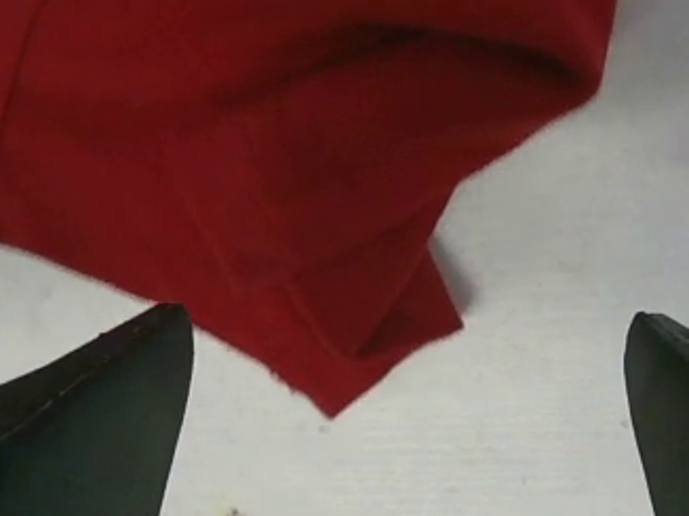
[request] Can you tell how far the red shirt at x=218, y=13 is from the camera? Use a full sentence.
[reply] Looking through the camera, the red shirt at x=218, y=13 is about 0.171 m away.
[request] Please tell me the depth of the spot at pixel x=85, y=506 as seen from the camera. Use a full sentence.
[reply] From the viewpoint of this photo, the spot at pixel x=85, y=506 is 0.105 m away.
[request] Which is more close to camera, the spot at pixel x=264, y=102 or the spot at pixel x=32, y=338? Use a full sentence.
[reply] Comparing the spot at pixel x=264, y=102 with the spot at pixel x=32, y=338, the nearer to the camera is the spot at pixel x=264, y=102.
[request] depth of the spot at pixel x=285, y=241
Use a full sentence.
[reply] The spot at pixel x=285, y=241 lies at roughly 0.189 m from the camera.
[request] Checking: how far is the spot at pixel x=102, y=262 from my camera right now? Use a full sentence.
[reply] The spot at pixel x=102, y=262 lies at roughly 0.224 m from the camera.
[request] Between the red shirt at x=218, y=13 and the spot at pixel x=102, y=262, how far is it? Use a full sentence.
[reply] The Euclidean distance from the spot at pixel x=102, y=262 to the red shirt at x=218, y=13 measures 0.082 m.
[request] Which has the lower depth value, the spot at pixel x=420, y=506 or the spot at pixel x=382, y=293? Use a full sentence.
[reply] In this photo, of the spot at pixel x=420, y=506 and the spot at pixel x=382, y=293, the one closer to the camera is the spot at pixel x=382, y=293.
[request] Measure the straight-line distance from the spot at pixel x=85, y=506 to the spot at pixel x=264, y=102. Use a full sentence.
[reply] A straight line from the spot at pixel x=85, y=506 to the spot at pixel x=264, y=102 would be 0.096 m long.
